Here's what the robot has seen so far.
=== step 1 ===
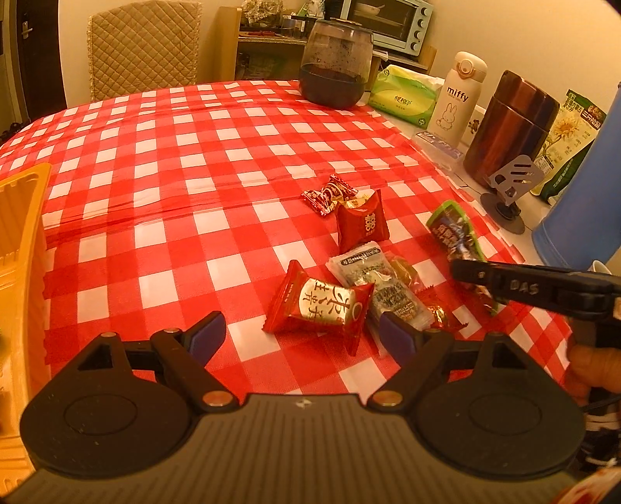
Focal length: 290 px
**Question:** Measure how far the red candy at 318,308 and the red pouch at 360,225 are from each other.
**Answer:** 90 mm.

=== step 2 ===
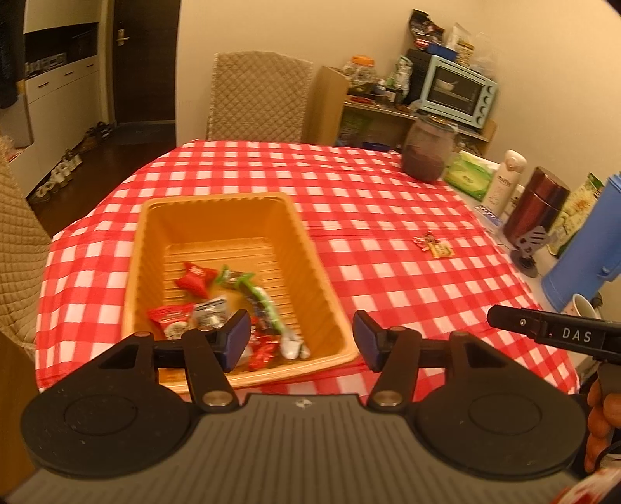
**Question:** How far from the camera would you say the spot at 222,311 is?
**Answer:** 310 mm.

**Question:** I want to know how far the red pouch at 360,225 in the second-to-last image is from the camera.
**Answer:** 236 mm.

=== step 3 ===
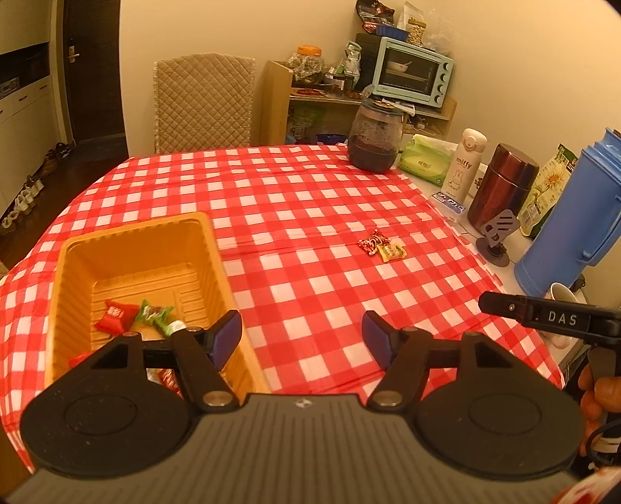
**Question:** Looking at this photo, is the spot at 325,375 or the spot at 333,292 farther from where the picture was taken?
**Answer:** The spot at 333,292.

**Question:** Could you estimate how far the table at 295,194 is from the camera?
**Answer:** 566 mm.

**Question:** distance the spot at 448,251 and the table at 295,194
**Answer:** 317 mm.

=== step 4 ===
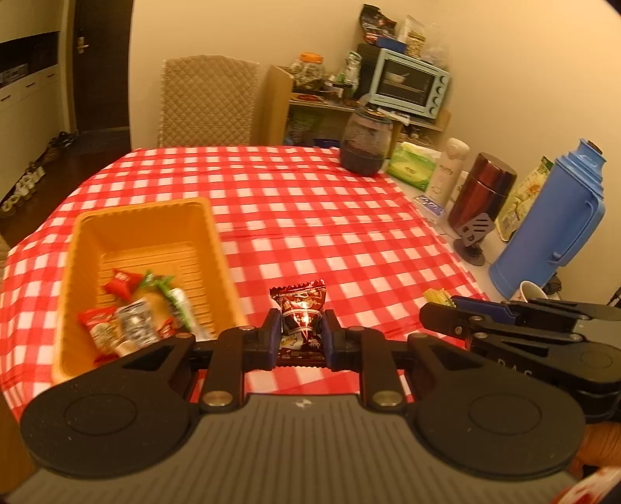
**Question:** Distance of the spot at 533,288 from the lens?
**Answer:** 423 mm.

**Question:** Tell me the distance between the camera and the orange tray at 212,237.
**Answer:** 371 mm.

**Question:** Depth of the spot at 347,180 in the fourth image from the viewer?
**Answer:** 714 mm.

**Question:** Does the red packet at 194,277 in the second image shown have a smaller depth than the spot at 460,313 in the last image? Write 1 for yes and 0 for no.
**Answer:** 0

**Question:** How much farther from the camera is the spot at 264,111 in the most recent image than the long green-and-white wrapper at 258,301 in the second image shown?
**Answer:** 1089 mm.

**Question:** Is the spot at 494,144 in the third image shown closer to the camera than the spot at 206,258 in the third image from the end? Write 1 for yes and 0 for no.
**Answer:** 0

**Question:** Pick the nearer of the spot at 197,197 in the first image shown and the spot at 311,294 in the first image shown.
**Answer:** The spot at 311,294 in the first image shown.

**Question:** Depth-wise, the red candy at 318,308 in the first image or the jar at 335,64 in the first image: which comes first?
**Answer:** The red candy.

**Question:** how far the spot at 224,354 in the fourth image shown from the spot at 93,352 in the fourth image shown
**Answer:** 303 mm.

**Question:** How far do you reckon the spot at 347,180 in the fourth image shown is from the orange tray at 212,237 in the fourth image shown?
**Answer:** 442 mm.

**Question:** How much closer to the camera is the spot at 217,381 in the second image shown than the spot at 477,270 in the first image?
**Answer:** 132 mm.

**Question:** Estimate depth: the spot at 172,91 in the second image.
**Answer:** 2504 mm.

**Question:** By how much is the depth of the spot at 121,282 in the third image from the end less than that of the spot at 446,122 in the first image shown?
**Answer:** 102 mm.

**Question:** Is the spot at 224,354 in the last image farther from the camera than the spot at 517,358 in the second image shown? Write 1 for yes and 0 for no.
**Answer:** 0

